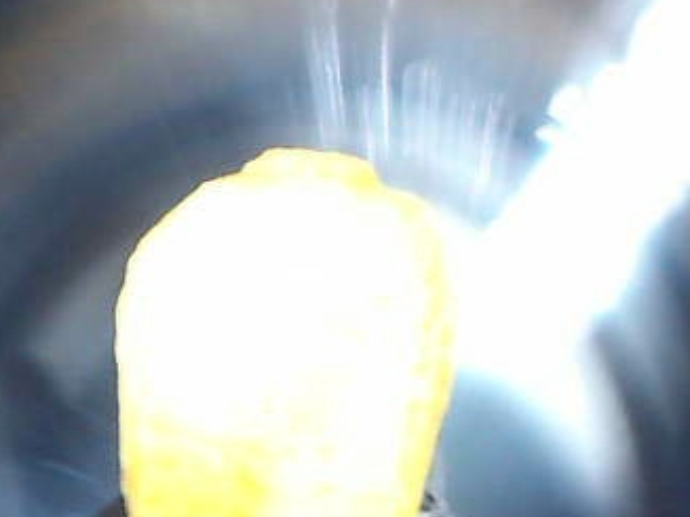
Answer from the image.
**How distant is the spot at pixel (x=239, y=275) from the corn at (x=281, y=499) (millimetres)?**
The distance from the corn at (x=281, y=499) to the spot at pixel (x=239, y=275) is 23mm.

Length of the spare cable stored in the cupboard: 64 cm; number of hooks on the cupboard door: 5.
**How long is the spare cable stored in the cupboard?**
The spare cable is 64 cm long.

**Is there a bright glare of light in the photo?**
Yes, there is.

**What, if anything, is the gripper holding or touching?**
It may be holding the overexposed yellow object at the bottom, but the contact isn't clear enough to be sure.

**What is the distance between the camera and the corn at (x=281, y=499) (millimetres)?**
The z-distance from the camera to the corn at (x=281, y=499) is 94mm.

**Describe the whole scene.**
A rounded, yellow object, washed out to white in the middle, rises from the bottom edge of the view. Behind it is a blurry, shiny grey surface with curved shading. A strong white glare sweeps in from the upper right, and thin pale streaks show near the top.

